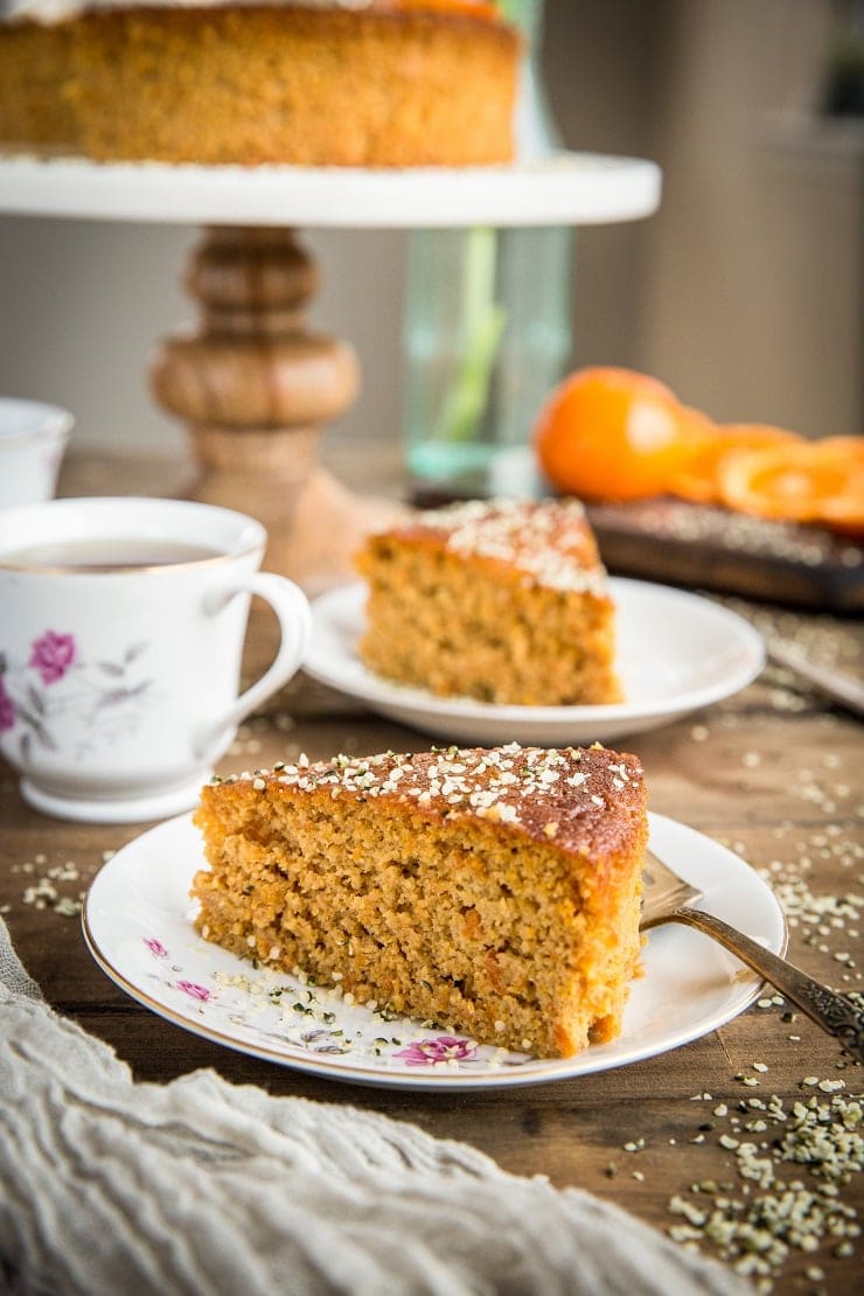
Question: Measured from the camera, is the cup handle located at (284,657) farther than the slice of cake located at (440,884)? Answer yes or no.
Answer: Yes.

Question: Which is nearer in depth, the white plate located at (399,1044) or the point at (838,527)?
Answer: The white plate located at (399,1044), by the look of it.

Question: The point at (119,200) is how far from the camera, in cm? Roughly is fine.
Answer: 75 centimetres, roughly.

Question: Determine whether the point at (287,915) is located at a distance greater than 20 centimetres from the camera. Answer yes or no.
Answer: Yes.

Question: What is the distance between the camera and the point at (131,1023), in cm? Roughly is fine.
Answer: 55 centimetres or so.

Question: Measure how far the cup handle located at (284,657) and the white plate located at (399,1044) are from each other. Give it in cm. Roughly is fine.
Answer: Around 16 centimetres, point to point.

